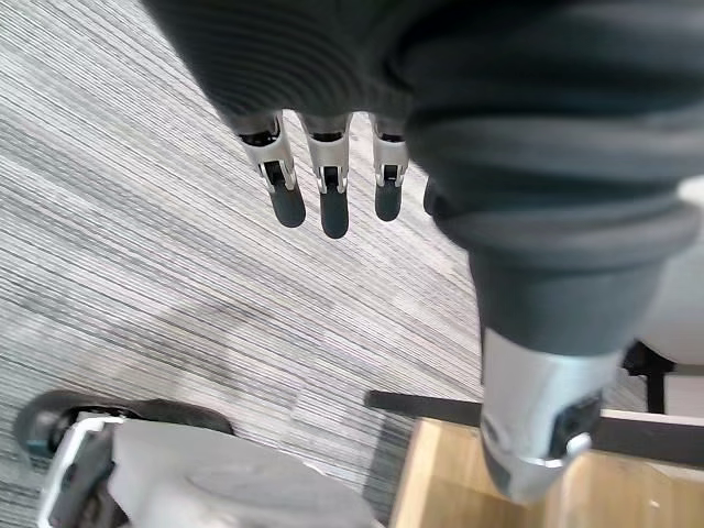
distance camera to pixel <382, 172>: 160 mm.
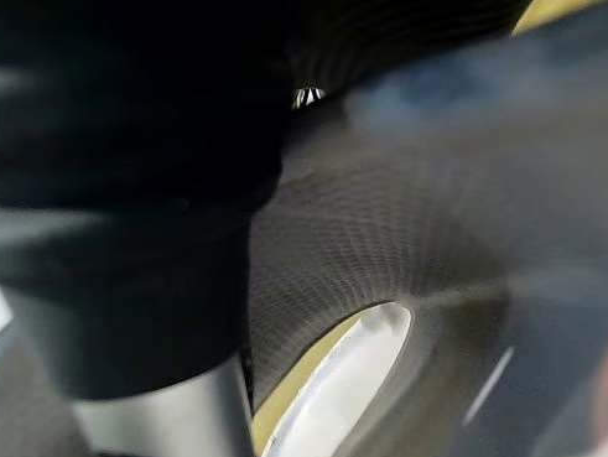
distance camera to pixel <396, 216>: 73 mm.
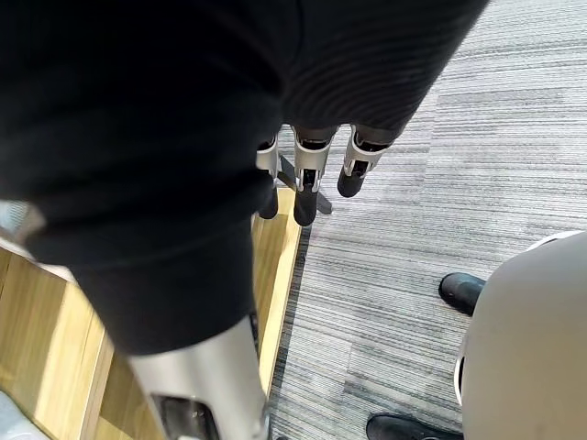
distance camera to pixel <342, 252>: 602 mm.
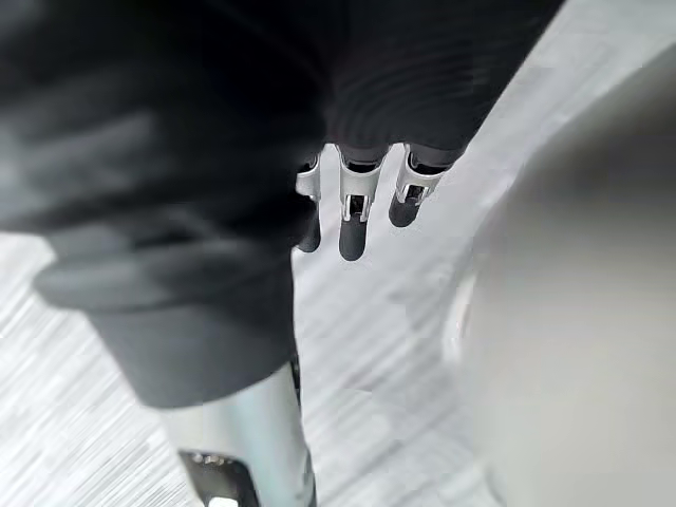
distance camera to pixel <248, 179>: 49 mm.
